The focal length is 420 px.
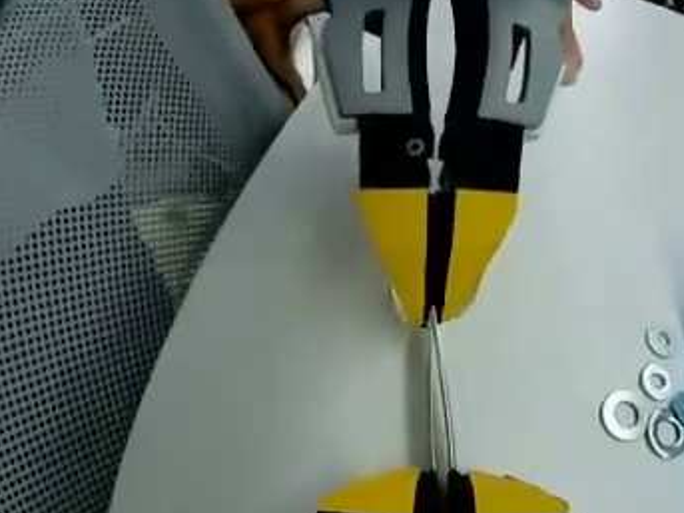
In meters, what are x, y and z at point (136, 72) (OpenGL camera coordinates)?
(-0.118, 0.099, -0.197)

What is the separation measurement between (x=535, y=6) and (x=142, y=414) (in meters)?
0.195

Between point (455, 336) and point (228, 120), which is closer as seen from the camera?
point (455, 336)

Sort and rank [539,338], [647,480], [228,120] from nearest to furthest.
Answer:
[647,480] < [539,338] < [228,120]

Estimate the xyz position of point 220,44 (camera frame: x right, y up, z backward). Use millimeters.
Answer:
(-77, 121, -217)

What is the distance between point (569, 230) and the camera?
174 millimetres

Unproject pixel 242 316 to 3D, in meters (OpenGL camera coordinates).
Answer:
(-0.040, -0.023, -0.164)

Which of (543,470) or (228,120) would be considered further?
(228,120)

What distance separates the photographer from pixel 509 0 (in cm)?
10.7

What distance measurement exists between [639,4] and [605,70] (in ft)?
1.277

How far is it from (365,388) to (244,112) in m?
0.181

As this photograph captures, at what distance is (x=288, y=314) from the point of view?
0.162m

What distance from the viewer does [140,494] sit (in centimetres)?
12.1

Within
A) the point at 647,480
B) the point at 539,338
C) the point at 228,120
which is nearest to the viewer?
the point at 647,480

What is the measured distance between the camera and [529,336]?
0.143 m

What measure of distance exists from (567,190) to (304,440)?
17.0cm

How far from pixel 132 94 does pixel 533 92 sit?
0.198 meters

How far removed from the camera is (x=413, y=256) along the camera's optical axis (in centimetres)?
12.8

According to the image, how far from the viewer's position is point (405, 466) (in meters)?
0.120

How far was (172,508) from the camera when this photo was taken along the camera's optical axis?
117 mm

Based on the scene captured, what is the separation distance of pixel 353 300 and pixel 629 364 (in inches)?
4.36

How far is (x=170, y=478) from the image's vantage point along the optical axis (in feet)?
0.408

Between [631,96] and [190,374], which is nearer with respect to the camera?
[190,374]
